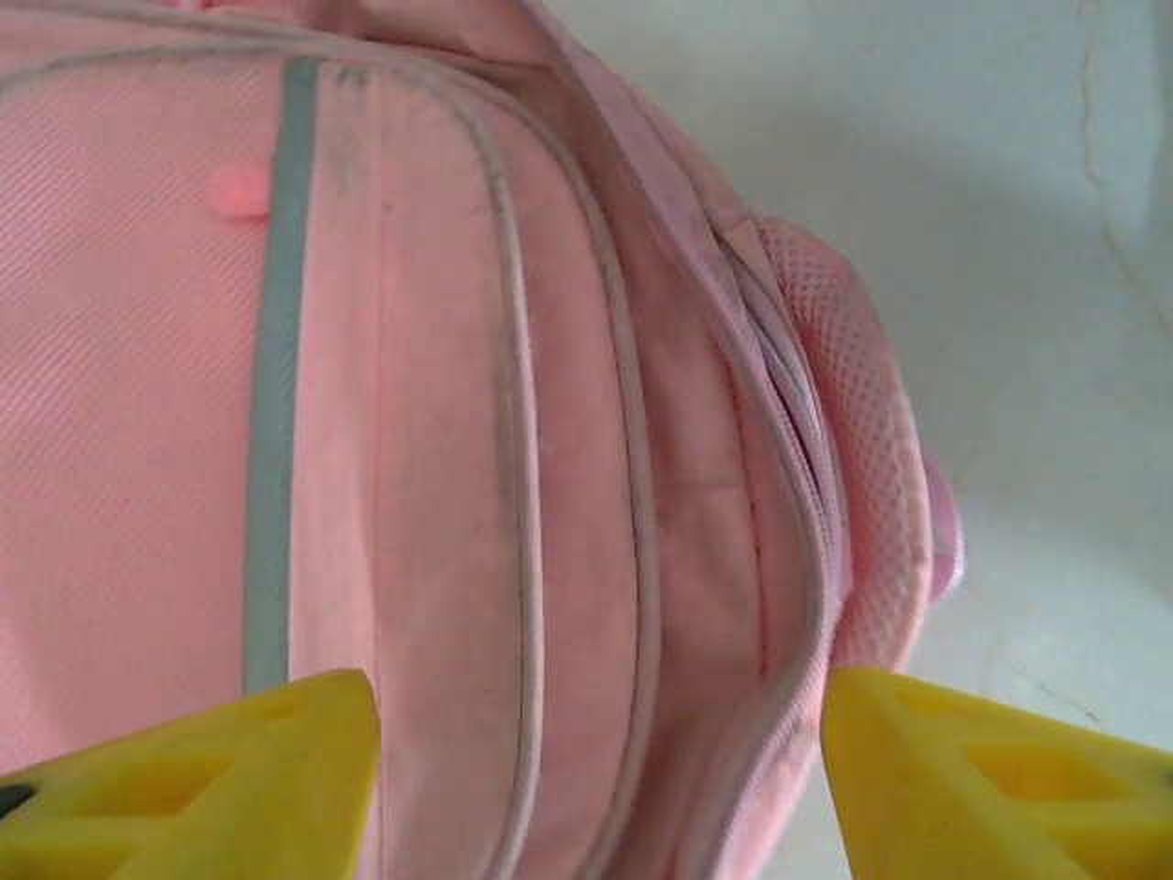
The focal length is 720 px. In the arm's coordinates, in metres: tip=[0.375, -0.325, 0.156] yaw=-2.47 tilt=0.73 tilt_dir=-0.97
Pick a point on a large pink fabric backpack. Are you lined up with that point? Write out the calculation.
Large pink fabric backpack: at (420, 457)
Spot straight below the gripper: (580, 681)
Offset right in the image ≈ -0.035 m
Offset up in the image ≈ 0.047 m
Image right, in the arm's axes = (cos(yaw), sin(yaw)) = (cos(-2.47), sin(-2.47)) = (-0.783, -0.622)
Image up, in the arm's axes = (-sin(yaw), cos(yaw)) = (0.622, -0.783)
Move = offset right * image right + offset up * image up = -0.035 * (-0.783, -0.622) + 0.047 * (0.622, -0.783) = (0.057, -0.015) m
Goal = tip + move = (0.375, -0.325) + (0.057, -0.015) = (0.432, -0.340) m
Distance to move = sqrt(0.057^2 + (-0.015)^2) = 0.059 m
Lined up (within 0.02 m)? 0.059 >= 0.02, so no
